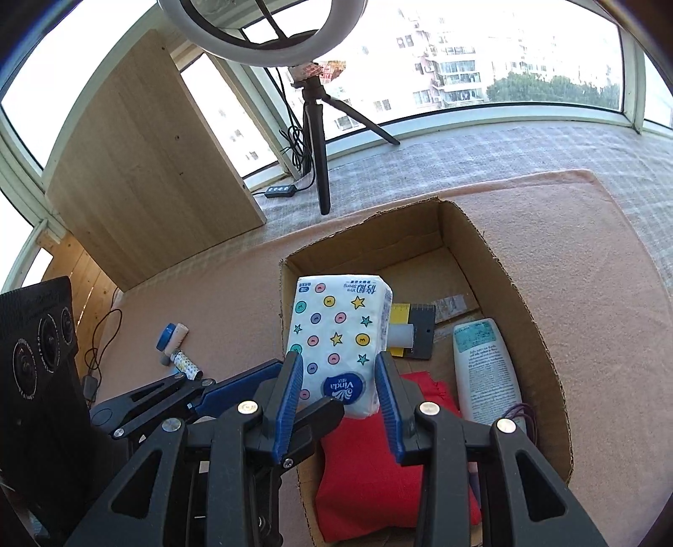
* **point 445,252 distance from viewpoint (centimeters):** 25.0
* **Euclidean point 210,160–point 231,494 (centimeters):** 41.2
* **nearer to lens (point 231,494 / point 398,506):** point 231,494
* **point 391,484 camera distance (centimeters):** 12.2
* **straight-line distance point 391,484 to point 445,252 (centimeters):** 21.7
